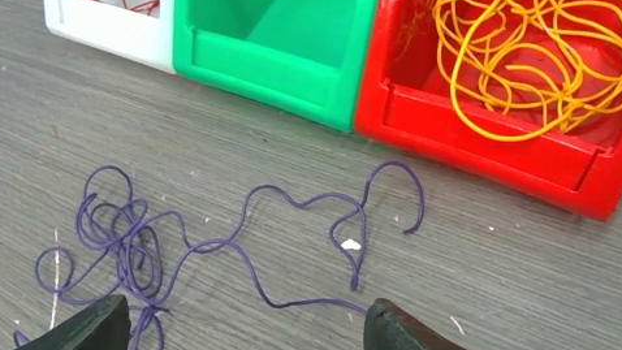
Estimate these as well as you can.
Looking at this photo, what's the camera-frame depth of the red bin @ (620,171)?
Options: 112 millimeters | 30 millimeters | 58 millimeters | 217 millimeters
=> 217 millimeters
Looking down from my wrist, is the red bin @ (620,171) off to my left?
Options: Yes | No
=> No
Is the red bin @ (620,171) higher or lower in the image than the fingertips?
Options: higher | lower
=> higher
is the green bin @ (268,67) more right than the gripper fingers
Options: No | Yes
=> Yes
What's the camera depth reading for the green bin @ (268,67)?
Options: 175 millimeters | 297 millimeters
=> 297 millimeters
